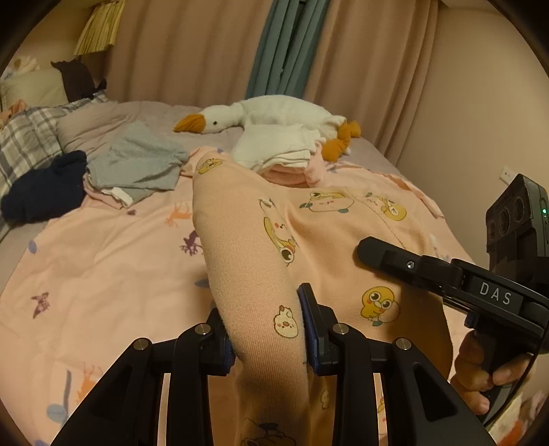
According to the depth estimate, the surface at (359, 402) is 4.1 centimeters from the camera.
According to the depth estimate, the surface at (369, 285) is 12.6 centimeters from the camera.
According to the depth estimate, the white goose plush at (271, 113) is 76.0 centimeters from the camera.
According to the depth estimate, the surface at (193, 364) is 5.6 centimeters from the camera.
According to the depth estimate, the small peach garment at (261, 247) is 9.6 centimeters from the camera.
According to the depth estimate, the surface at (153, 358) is 6.0 centimeters from the camera.
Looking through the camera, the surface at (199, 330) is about 7.4 centimeters away.
